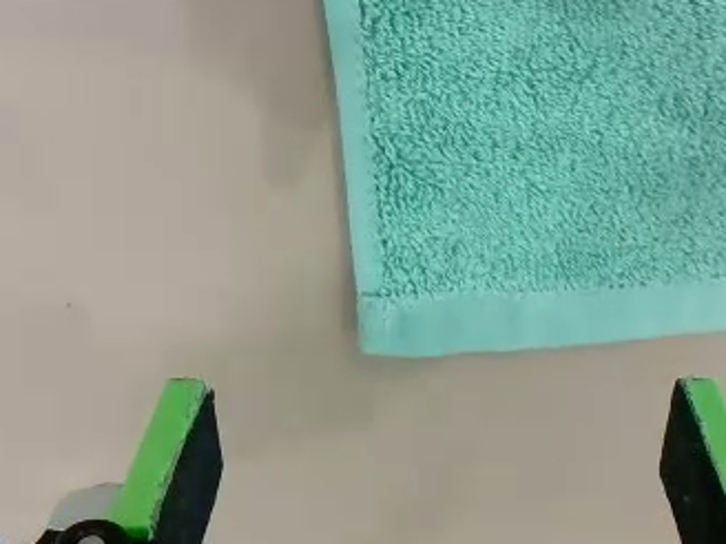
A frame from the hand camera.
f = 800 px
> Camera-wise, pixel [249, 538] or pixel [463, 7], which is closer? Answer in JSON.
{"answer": "pixel [463, 7]"}
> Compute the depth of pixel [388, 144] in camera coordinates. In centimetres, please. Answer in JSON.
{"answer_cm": 17.3}
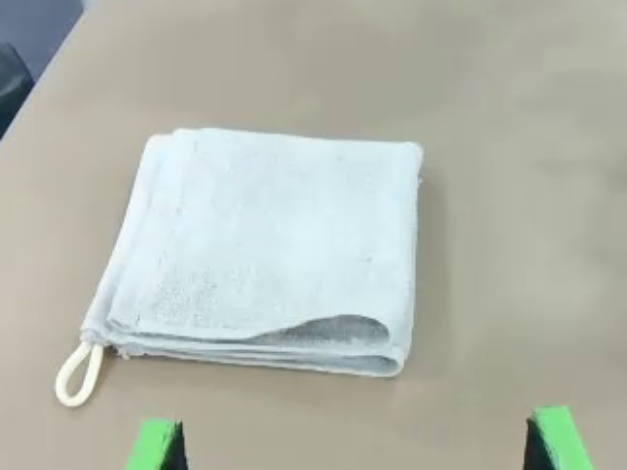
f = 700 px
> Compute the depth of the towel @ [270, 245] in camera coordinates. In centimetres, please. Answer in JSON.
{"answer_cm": 42.5}
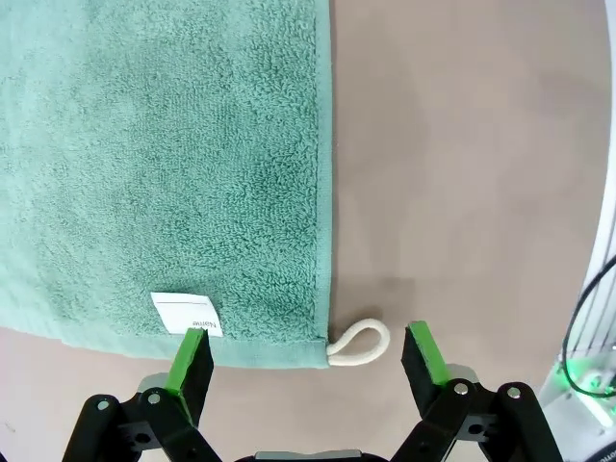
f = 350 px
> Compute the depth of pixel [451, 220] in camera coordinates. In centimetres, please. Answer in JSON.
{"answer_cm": 14.9}
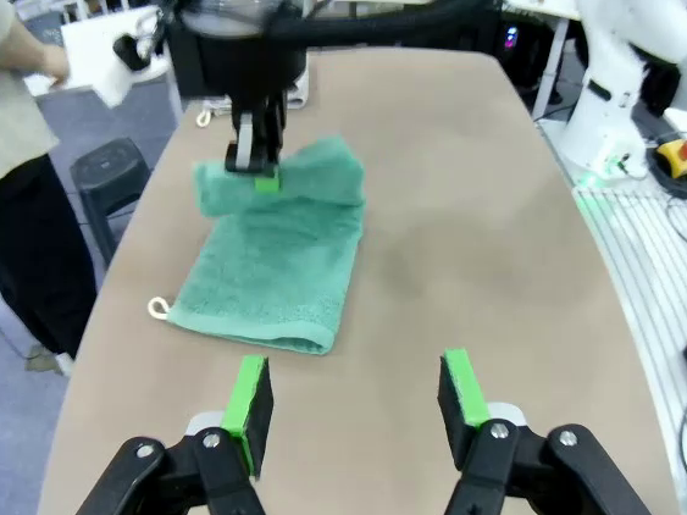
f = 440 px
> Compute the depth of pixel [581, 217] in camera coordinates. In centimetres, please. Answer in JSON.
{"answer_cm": 53.3}
